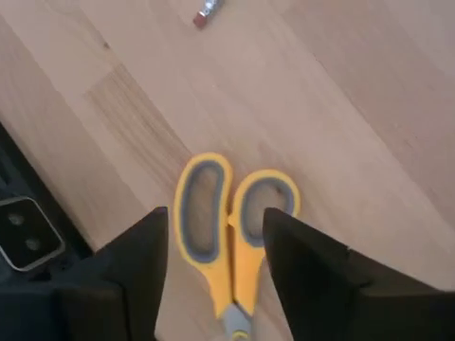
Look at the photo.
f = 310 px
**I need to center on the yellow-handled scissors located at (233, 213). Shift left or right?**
right

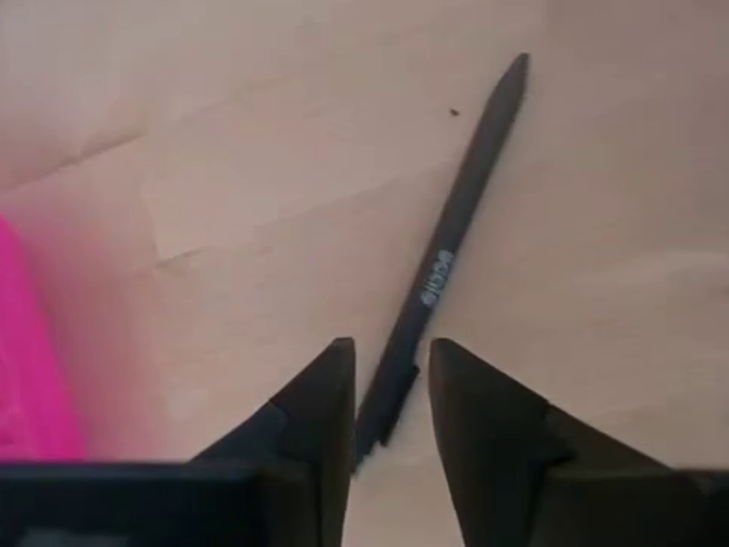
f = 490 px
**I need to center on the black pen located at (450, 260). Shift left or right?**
right

